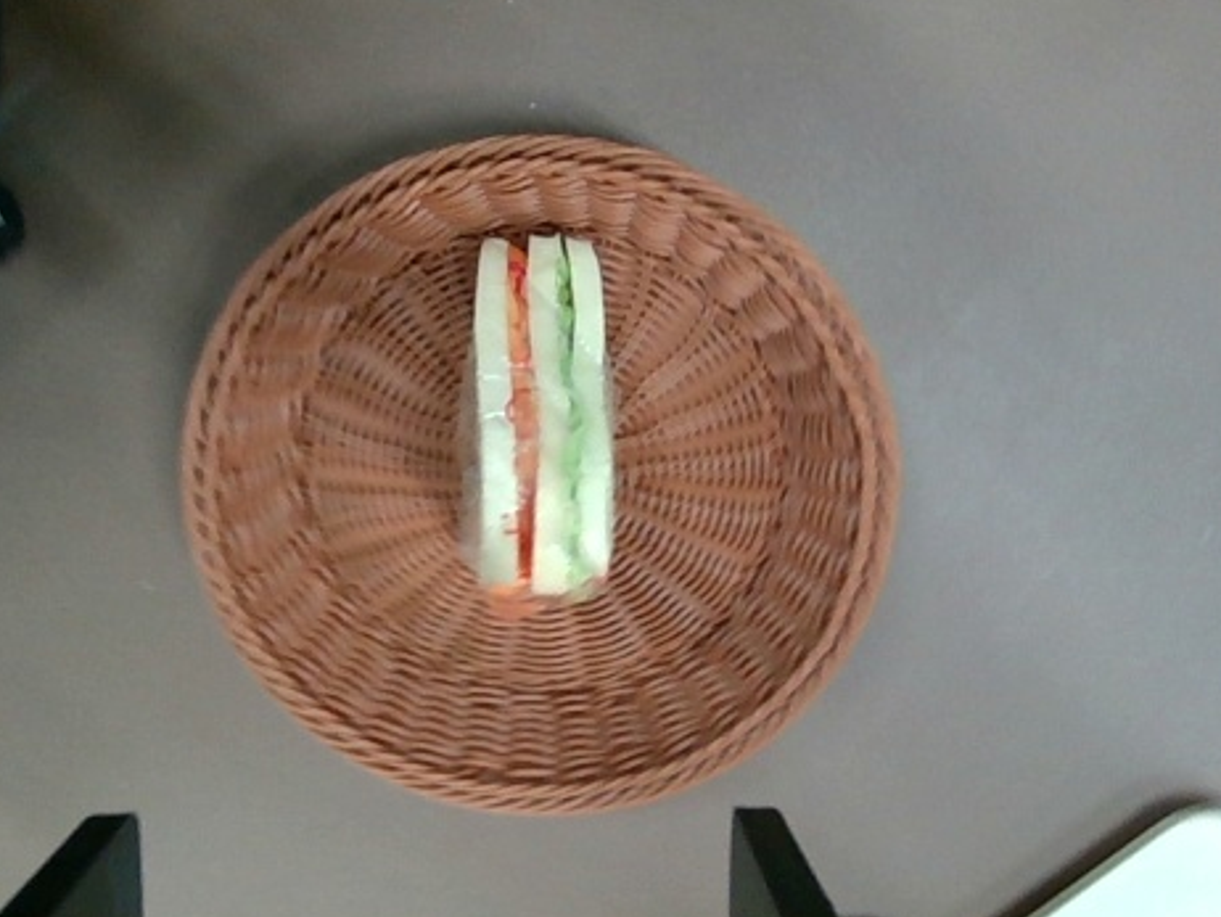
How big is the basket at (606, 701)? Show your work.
Real size ~ 29.1 cm
Edge pixels: (186, 475), (897, 475)
Size in the image = 897 - 186 = 711 px
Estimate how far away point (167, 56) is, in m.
0.429
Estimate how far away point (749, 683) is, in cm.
45.7
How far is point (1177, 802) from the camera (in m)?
0.519
